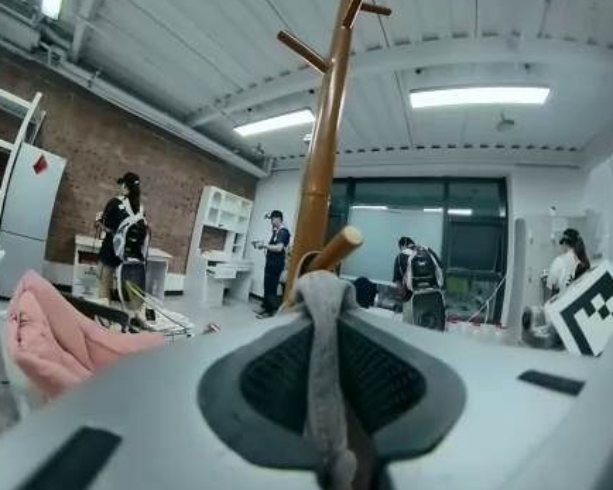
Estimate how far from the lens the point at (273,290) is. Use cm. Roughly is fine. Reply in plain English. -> From the lens, the point at (273,290) is about 295 centimetres away.
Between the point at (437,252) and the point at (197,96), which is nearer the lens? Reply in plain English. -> For the point at (197,96) versus the point at (437,252), closer to the camera is the point at (197,96).
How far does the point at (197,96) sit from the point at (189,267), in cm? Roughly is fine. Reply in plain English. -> The real-world distance between the point at (189,267) and the point at (197,96) is approximately 245 centimetres.
